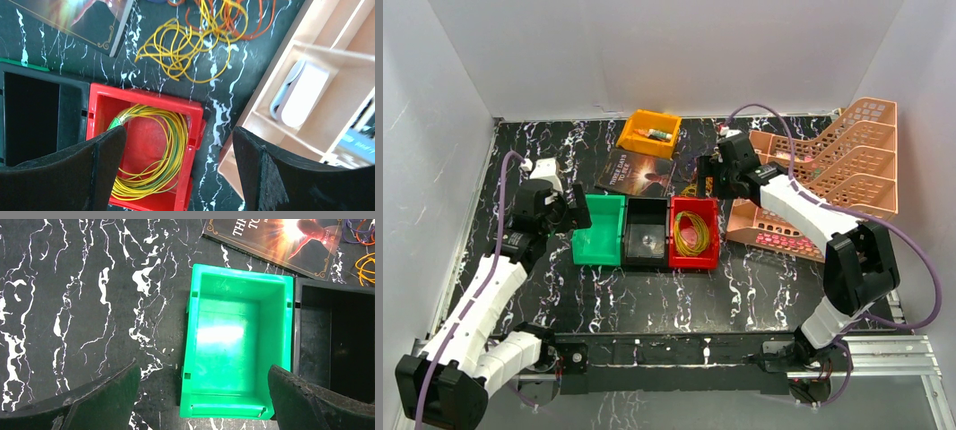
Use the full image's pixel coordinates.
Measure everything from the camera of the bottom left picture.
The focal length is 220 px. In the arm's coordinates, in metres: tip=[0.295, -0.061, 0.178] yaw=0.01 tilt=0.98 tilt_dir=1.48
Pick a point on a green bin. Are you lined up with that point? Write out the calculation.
Green bin: at (190, 345)
Where the gripper would land if lowered straight down: (191, 365)
Offset right in the image ~ -0.002 m
Offset up in the image ~ 0.022 m
Image right, in the arm's axes = (cos(yaw), sin(yaw)) = (cos(0.01), sin(0.01)) = (1.000, 0.010)
Image up, in the arm's axes = (-sin(yaw), cos(yaw)) = (-0.010, 1.000)
Move = offset right * image right + offset up * image up = -0.002 * (1.000, 0.010) + 0.022 * (-0.010, 1.000) = (-0.002, 0.022) m
Goal = tip + move = (0.295, -0.061) + (-0.002, 0.022) = (0.293, -0.039) m
Distance to move = sqrt((-0.002)**2 + 0.022**2) = 0.022 m
Lined up (within 0.02 m)? 0.022 >= 0.02, so no
